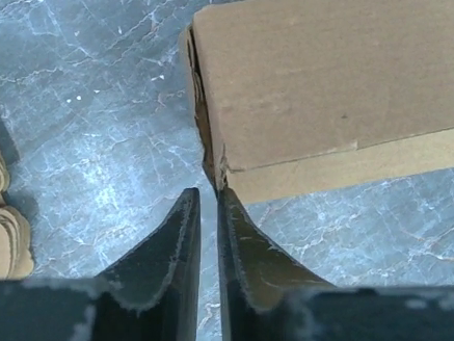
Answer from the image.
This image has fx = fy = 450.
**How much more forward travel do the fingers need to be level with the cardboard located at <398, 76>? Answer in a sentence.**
The forward distance from the fingertips along the approach axis to the cardboard located at <398, 76> is 0.027 metres.

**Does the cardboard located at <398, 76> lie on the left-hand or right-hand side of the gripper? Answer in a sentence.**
To grasp the cardboard located at <398, 76>, the jaws have to slide right.

